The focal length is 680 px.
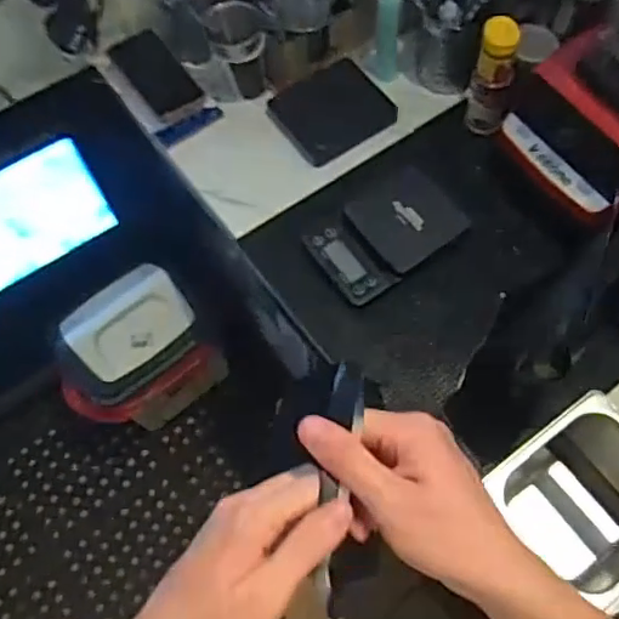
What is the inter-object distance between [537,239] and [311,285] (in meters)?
0.293

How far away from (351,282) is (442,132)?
26.4cm

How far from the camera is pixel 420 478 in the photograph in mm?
375

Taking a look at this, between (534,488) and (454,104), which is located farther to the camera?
(454,104)

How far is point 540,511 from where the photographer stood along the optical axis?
72.3 cm

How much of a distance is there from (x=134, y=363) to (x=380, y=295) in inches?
23.79

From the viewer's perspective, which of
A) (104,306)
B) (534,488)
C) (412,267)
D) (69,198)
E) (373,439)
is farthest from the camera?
(104,306)

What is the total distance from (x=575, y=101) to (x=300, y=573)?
0.644 metres

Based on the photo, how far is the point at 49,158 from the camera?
1.084 m

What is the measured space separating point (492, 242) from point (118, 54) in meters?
0.606

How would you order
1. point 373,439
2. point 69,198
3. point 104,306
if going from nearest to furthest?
1. point 373,439
2. point 69,198
3. point 104,306

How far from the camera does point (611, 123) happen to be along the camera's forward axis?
748 millimetres

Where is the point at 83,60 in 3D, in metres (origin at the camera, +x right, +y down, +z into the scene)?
(-0.311, -0.346, 0.993)

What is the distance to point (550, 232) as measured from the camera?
0.801 metres

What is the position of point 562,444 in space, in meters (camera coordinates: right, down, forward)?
(0.262, 0.140, 0.682)

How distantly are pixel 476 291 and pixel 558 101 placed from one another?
0.246 m

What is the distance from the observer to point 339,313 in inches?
34.43

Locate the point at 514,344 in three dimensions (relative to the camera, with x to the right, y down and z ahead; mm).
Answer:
(235, 40, 764)

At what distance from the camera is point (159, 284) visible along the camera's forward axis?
1.297 m

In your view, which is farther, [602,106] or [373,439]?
[602,106]

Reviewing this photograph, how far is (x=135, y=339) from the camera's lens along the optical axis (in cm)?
128.8

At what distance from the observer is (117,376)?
49.97 inches

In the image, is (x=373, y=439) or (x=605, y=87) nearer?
(x=373, y=439)
